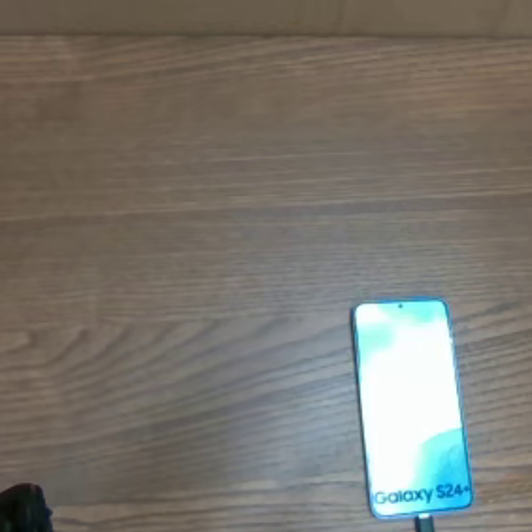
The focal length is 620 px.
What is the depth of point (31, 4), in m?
0.479
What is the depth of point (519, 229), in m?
0.518
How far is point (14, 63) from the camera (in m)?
0.494
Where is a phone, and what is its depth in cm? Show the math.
Location: (412, 415)
Edges: (399, 301), (422, 513)
Size in pixels = √((422 − 399)² + (513 − 301)²) = 213 px
True size ≈ 15.6 cm
Depth = focal length × true size / size in pixels = 620 × 15.6 / 213 = 45.4 cm
